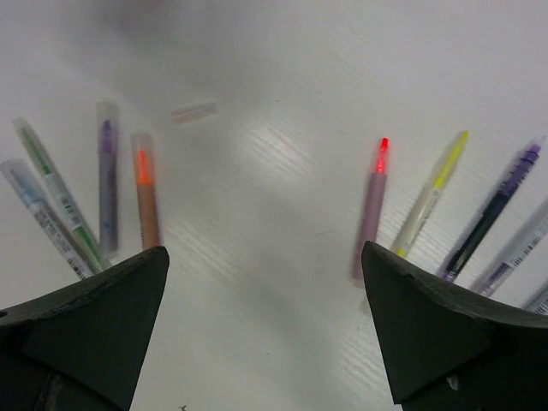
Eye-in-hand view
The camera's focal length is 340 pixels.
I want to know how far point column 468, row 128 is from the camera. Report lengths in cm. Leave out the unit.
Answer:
23
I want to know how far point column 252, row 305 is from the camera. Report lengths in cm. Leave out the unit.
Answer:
25
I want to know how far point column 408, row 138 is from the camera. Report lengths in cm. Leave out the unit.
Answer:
24
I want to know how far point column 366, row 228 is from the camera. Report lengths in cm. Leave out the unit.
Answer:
23
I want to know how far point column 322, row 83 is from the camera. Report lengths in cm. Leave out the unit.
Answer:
24
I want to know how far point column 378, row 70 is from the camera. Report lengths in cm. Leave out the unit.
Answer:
24
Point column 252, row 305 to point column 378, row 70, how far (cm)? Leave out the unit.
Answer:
19
